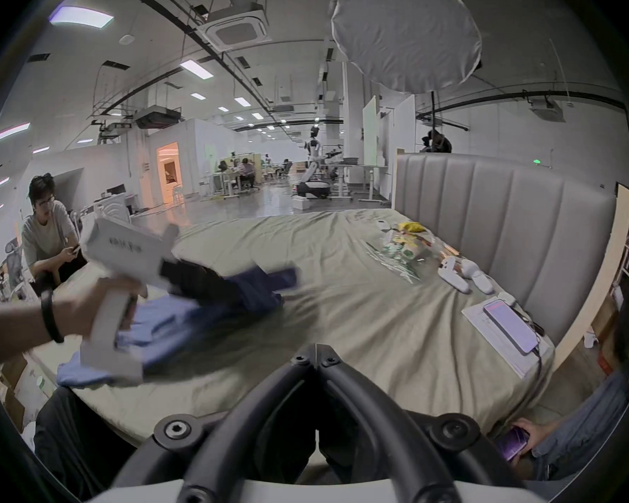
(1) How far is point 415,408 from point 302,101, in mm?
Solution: Straight line: 8754 mm.
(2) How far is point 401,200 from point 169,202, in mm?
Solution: Straight line: 7864 mm.
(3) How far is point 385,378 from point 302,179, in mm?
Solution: Straight line: 4211 mm.
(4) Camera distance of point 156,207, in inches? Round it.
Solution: Estimated at 225 in.
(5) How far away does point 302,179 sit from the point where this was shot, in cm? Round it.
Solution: Maybe 408 cm.
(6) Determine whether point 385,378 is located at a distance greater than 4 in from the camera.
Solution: Yes
